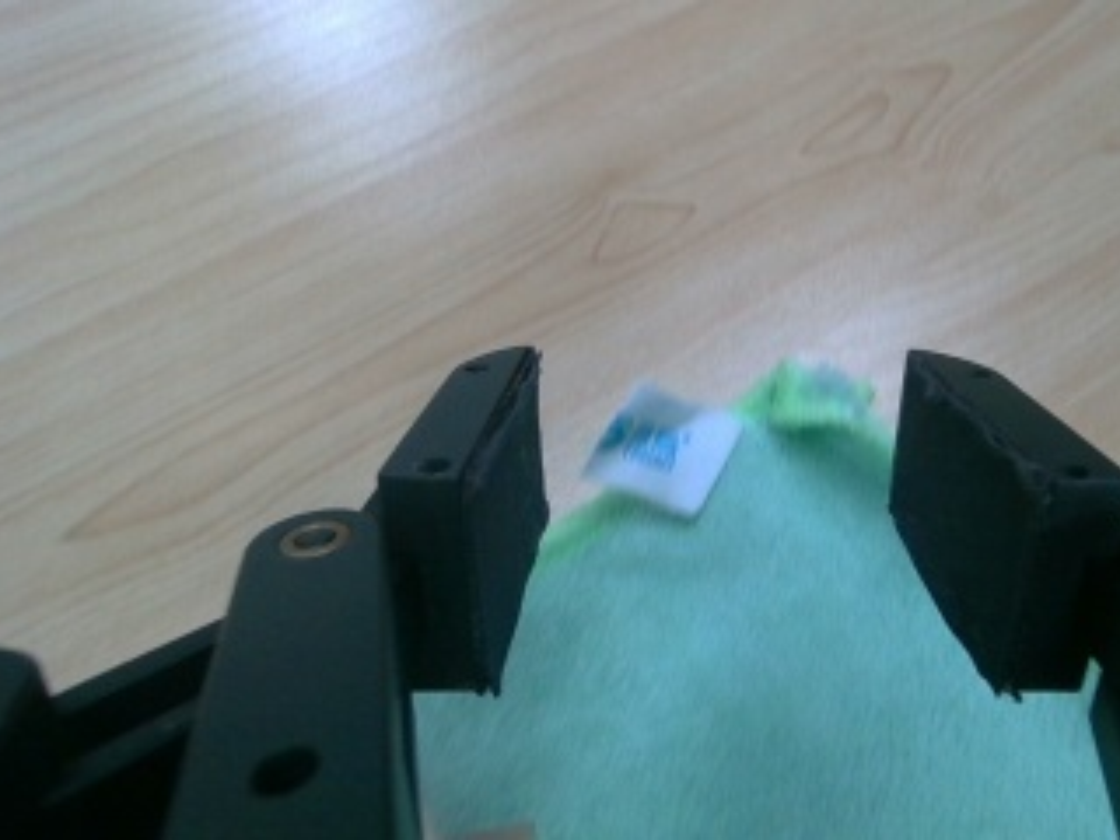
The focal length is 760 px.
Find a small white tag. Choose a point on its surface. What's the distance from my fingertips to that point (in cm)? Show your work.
Where the fingertips would meet: at (740, 463), depth ≈ 11.2 cm
Small white tag: at (663, 446), depth ≈ 16.7 cm
Forward = object depth − fingertip depth = 16.7 − 11.2 = 5.5 cm
Right of the fingertips ≈ -1.2 cm
Down from the fingertips ≈ -0.1 cm
Distance = √(forward² + right² + down²) = √(5.5² + (-1.2)² + (-0.1)²) = 5.6 cm
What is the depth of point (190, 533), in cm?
15.2
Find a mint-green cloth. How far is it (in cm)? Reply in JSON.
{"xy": [747, 698], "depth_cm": 14.7}
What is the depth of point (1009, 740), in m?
0.147
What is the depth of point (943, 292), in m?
0.192
